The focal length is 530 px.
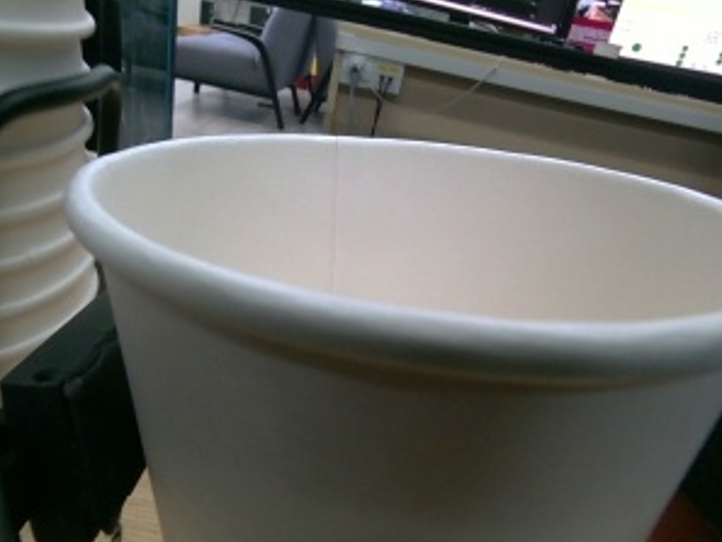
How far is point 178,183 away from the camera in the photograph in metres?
0.08

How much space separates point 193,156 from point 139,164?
0.01m

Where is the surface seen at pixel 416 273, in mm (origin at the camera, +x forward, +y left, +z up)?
(105, -11, 0)

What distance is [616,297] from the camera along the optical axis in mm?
90

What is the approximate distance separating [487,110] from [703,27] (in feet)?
2.50

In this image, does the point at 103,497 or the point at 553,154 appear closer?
the point at 103,497

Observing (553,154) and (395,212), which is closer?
(395,212)

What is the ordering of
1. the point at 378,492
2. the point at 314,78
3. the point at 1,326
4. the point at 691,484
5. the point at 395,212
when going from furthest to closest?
the point at 314,78 > the point at 1,326 > the point at 395,212 > the point at 691,484 > the point at 378,492

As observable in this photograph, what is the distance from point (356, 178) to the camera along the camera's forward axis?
0.10 metres

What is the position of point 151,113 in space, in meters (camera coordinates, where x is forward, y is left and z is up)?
(1.836, 0.738, 0.557)

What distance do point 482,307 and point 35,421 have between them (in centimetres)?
7.6

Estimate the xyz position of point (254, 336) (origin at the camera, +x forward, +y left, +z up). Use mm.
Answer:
(43, 9, -5)

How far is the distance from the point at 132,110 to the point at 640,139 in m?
1.53

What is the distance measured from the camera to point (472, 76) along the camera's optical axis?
1.43 metres

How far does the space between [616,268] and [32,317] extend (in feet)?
0.48

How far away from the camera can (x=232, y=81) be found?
3.06 meters

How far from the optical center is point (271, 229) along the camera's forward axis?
9.4 centimetres

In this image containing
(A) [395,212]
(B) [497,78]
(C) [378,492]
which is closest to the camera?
(C) [378,492]

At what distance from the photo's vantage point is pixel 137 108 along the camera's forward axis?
5.593 ft

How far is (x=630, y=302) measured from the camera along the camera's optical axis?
0.09m

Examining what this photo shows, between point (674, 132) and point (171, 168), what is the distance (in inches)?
66.45

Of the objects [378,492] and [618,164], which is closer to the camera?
[378,492]

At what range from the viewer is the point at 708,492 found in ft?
0.24
